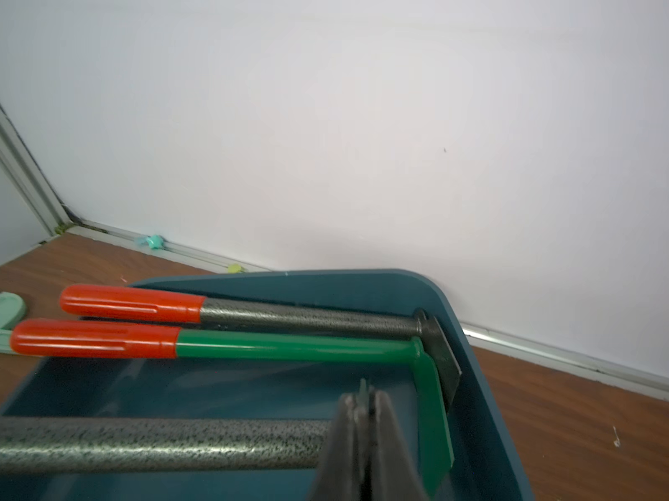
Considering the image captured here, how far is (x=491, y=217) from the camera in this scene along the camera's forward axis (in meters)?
0.268

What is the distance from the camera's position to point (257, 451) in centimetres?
14.9

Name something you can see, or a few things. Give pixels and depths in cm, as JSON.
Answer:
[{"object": "green hoe", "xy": [288, 347], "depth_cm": 26.5}]

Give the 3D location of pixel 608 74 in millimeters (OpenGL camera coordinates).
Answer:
(194, 117, -184)

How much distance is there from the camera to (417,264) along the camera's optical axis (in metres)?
0.331

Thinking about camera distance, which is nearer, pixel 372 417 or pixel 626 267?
pixel 372 417

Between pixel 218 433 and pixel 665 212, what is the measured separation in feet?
1.170

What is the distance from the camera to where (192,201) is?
429 millimetres

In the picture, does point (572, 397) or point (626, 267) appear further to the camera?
point (572, 397)

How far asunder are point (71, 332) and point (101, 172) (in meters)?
0.335

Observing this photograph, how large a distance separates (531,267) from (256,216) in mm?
338

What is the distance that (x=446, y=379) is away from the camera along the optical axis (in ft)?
0.745

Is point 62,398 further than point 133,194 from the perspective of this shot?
No

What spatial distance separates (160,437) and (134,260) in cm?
40.8

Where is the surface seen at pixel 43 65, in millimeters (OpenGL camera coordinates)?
(-373, 222, -397)

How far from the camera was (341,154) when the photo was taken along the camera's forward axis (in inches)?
11.73

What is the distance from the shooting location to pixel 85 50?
0.360 m

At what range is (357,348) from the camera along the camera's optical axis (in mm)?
275
